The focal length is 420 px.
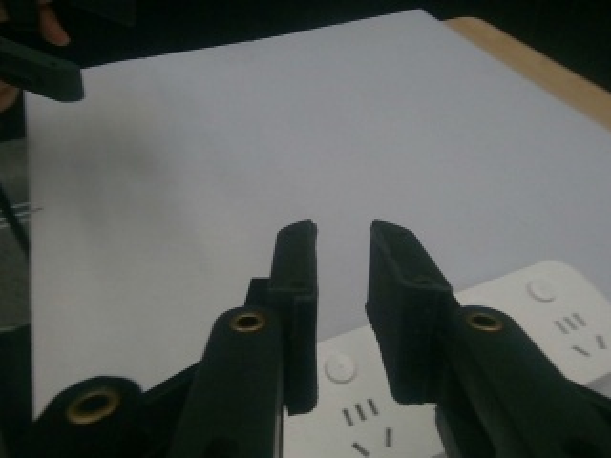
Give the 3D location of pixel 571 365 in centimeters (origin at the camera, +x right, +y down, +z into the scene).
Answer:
(13.5, 6.9, 21.1)

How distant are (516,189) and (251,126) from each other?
0.240 m

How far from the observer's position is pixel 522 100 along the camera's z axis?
44.3 cm

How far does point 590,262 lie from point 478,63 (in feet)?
0.962

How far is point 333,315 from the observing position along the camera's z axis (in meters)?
0.262

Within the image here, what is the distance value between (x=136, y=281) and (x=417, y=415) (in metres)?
0.189

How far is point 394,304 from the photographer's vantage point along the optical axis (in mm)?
78

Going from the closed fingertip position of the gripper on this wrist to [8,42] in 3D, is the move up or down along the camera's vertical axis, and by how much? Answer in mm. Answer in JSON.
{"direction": "up", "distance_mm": 103}

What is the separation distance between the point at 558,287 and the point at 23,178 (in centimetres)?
154.7

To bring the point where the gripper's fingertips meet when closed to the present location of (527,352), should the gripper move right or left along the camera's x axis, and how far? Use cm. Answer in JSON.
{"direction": "right", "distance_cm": 2.6}

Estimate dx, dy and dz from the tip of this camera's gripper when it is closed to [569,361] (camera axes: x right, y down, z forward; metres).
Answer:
(0.128, 0.061, 0.100)

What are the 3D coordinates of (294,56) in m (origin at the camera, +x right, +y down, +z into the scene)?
(-0.013, -0.204, 0.488)

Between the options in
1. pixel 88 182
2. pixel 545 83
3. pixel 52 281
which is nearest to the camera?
pixel 52 281

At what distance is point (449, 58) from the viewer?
19.64 inches

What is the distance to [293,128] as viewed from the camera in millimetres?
392

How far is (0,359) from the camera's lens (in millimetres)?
325

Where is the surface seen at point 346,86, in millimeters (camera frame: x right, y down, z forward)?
(44, -153, 447)

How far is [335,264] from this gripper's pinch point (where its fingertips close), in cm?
17.8

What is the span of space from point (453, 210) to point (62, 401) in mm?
313

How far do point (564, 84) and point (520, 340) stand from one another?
0.536 meters

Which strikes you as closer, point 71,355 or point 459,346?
point 459,346

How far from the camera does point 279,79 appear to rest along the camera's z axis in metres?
0.453

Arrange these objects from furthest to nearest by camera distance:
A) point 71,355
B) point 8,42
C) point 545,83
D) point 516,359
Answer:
point 545,83, point 71,355, point 8,42, point 516,359

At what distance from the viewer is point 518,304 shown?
0.770 feet

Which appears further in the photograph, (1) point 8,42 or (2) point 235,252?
(2) point 235,252

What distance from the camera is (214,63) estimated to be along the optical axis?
0.469 m

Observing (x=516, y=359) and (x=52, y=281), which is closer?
(x=516, y=359)
